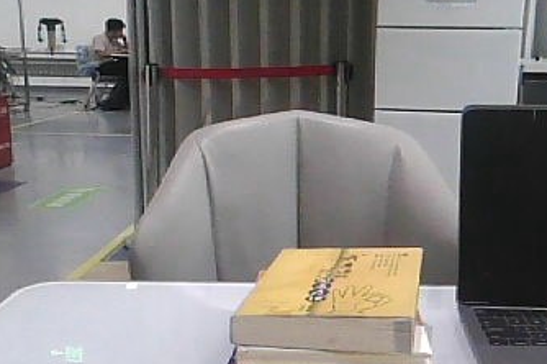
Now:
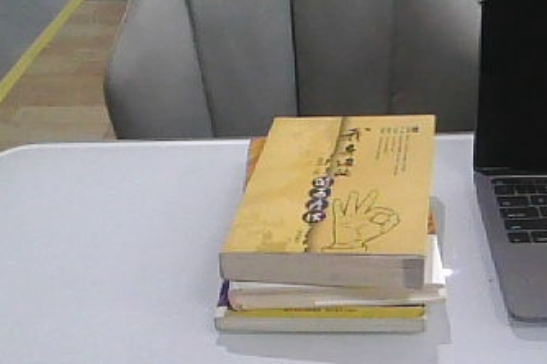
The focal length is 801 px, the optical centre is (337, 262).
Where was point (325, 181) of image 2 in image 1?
[326, 280]
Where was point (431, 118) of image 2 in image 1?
[419, 250]
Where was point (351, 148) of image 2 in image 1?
[349, 264]
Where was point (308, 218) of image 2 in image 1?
[311, 299]
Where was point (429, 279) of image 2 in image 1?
[418, 349]
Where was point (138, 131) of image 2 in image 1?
hidden
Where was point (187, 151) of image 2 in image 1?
[200, 289]
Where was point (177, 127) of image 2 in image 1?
hidden
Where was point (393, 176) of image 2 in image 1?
[386, 278]
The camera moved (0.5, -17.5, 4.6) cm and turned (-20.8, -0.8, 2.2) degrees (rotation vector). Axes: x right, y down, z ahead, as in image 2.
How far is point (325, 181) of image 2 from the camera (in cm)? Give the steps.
Same point in image 1: (326, 280)
Lens distortion: small
With the camera's turn undone = (326, 280) rotated by (20.8, 0.8, -2.2) degrees = (332, -22)
Disparity in y = -22 - 181 = -203 px
Pixels from centre = -22 - 262 = -284 px
Depth = (focal length * move down - pixels from centre * move ahead) / disparity = (801 * (-17.5) - (-284) * 4.6) / (-203) = (-14017.5 - (-1306.4)) / (-203) = -12711.1 / (-203) = 62.6 cm
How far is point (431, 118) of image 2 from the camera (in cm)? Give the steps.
Same point in image 1: (419, 250)
Lens distortion: small
With the camera's turn undone = (419, 250) rotated by (20.8, 0.8, -2.2) degrees = (431, -60)
Disparity in y = -60 - 118 = -178 px
Pixels from centre = -60 - 262 = -322 px
Depth = (focal length * move down - pixels from centre * move ahead) / disparity = (801 * (-17.5) - (-322) * 4.6) / (-178) = (-14017.5 - (-1481.2)) / (-178) = -12536.3 / (-178) = 70.4 cm
